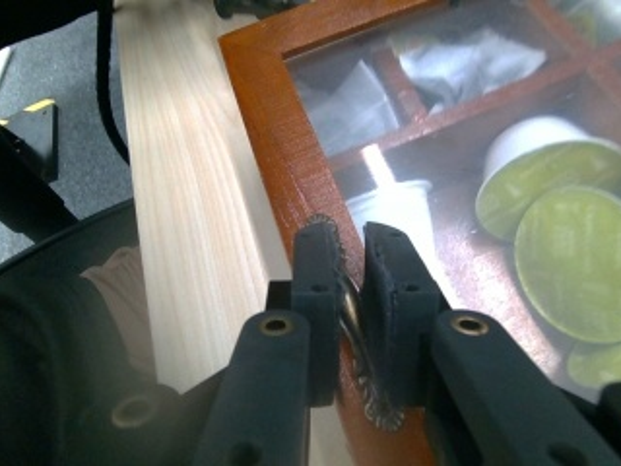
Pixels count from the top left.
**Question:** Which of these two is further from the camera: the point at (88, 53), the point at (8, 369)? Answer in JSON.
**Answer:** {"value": "point at (88, 53)"}

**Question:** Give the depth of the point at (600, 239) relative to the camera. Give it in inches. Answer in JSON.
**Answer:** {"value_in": 5.3}

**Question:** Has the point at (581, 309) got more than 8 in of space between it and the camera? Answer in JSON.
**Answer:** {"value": false}

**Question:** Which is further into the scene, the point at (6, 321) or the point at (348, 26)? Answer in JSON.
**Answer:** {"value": "point at (6, 321)"}

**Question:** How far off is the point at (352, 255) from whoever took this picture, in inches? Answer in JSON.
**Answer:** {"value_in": 5.0}

